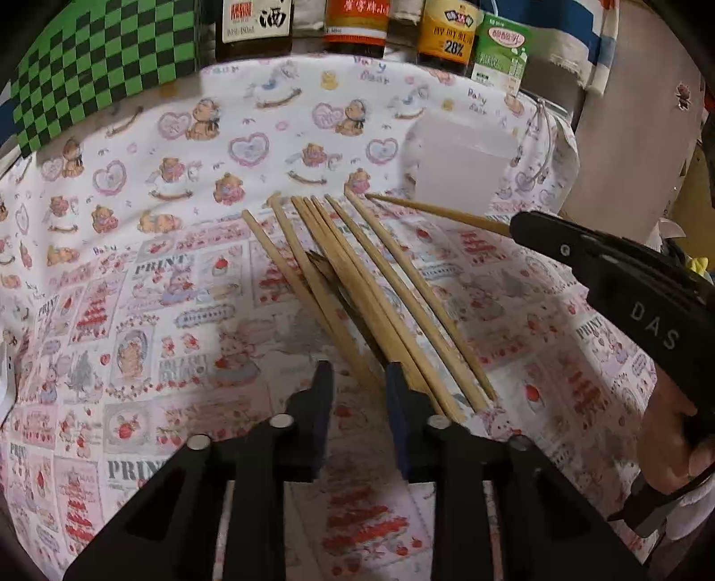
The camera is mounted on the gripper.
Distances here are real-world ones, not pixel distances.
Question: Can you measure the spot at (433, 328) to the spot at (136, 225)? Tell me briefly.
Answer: About 278 mm, straight-line.

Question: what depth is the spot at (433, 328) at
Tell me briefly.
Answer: Around 170 mm.

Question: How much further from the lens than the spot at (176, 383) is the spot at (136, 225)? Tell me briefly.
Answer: Close to 66 mm.

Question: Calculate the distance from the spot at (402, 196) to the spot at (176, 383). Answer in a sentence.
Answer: It comes to 278 mm.

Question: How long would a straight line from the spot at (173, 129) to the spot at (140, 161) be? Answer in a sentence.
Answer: I'd say 40 mm.

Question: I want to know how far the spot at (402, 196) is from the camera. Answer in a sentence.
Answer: It's 290 mm away.

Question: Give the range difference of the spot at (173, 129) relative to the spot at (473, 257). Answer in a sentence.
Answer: My estimate is -76 mm.

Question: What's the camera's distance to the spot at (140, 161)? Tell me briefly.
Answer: About 155 mm.

